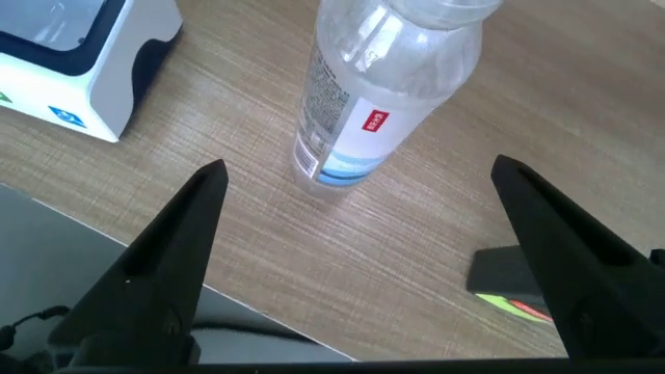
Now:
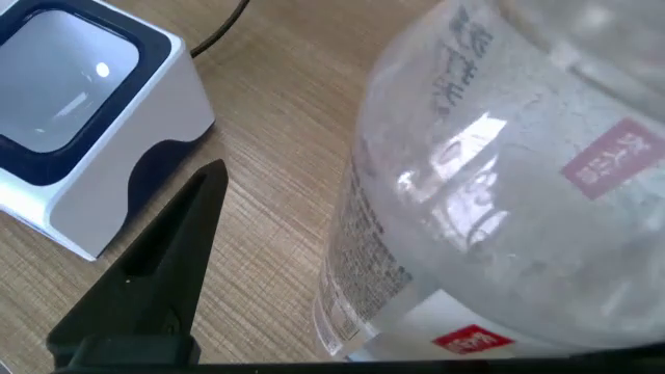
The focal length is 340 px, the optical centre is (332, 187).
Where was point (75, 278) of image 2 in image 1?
[104, 158]
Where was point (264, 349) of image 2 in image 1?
[259, 186]
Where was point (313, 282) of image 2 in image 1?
[286, 139]
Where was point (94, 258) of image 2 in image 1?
[116, 139]
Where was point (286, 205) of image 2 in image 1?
[256, 87]
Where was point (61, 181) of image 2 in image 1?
[91, 70]
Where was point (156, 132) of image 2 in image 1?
[144, 31]
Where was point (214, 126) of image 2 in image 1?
[183, 28]
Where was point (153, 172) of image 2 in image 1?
[146, 68]
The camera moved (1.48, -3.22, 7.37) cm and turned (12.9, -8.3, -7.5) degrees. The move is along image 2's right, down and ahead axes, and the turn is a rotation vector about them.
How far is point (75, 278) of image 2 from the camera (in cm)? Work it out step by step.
Same point in image 1: (104, 158)
Lens distortion: small
With the camera's turn undone = (104, 158) rotated by (-12.9, 8.3, 7.5) degrees = (170, 210)
Disparity in x = 170 - 75 = 95 px
Pixels from centre = 170 - 332 = -162 px
Depth = (focal length · move right - pixels from centre · move ahead) / disparity = (340 · 1.48 - (-162) · 7.37) / 95 = (503.2 - (-1193.94)) / 95 = 1697.14 / 95 = 17.9 cm
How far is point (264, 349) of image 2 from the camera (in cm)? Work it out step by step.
Same point in image 1: (259, 186)
Lens distortion: small
With the camera's turn undone = (259, 186) rotated by (-12.9, 8.3, 7.5) degrees = (304, 257)
Disparity in y = 257 - 349 = -92 px
Pixels from centre = 257 - 187 = 70 px
Depth = (focal length · move down - pixels from centre · move ahead) / disparity = (340 · (-3.22) - 70 · 7.37) / (-92) = (-1094.8 - 515.9) / (-92) = -1610.7 / (-92) = 17.5 cm
